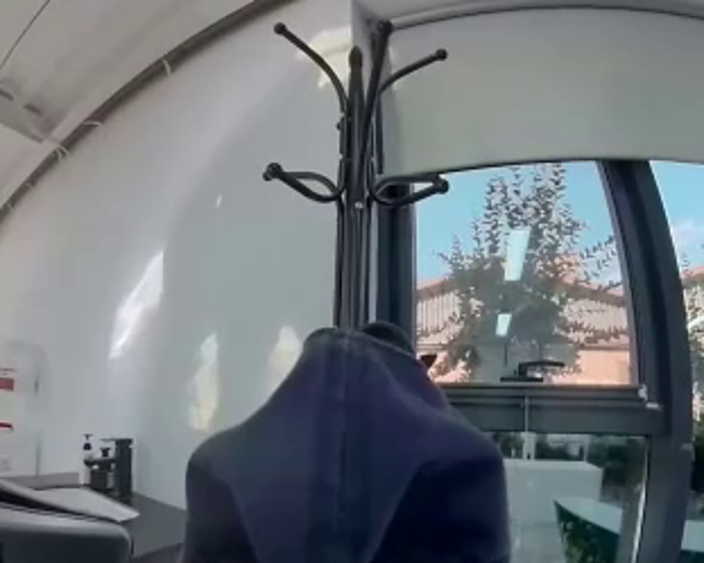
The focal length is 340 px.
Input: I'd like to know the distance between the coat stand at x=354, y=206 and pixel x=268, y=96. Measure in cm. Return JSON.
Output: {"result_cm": 91.3}
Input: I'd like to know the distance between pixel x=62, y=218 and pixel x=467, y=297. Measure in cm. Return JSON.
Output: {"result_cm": 211.9}
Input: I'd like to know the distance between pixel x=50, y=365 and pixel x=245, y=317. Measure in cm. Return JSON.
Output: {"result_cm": 118.2}
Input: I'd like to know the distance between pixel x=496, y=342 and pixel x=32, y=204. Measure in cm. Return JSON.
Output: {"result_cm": 310.4}
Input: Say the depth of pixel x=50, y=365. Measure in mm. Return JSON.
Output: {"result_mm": 1200}
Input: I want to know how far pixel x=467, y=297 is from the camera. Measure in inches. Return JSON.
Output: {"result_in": 38.4}
